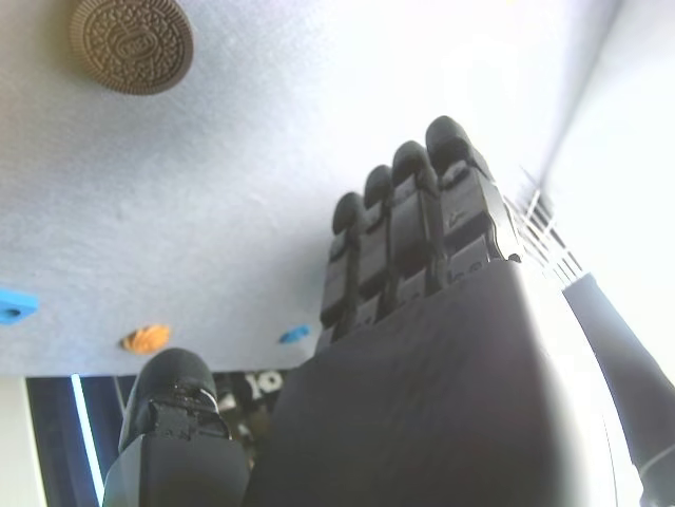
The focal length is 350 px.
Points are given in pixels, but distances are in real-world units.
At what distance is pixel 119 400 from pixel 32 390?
0.416ft

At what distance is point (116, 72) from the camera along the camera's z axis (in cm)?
14.1

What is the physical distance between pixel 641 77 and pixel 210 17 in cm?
38.0

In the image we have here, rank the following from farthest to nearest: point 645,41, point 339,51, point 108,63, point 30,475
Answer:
point 30,475 → point 645,41 → point 339,51 → point 108,63

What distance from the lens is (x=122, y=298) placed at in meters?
0.283

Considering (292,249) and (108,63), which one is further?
(292,249)

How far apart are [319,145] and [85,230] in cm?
15.7

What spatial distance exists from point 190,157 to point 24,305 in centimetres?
15.2

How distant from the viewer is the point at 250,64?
6.88 inches

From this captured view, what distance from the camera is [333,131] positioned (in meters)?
0.244

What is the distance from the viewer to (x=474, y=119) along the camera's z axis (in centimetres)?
32.2

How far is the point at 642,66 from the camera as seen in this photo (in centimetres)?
31.3

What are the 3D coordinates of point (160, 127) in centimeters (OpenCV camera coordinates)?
(-10.3, -7.4, 17.8)

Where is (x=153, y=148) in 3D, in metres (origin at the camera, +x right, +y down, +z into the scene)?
(-0.112, -0.065, 0.187)

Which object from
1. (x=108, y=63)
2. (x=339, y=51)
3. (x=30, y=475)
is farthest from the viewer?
(x=30, y=475)

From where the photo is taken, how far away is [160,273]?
28.0 cm

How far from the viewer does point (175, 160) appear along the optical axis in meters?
0.200

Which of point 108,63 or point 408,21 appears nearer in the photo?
point 108,63

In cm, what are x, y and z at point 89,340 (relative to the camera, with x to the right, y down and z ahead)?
(-24.4, 6.3, 30.8)

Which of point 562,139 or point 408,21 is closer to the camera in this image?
point 408,21

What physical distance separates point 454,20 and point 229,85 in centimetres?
14.5

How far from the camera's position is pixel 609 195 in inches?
17.83

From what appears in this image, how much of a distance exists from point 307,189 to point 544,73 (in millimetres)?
244
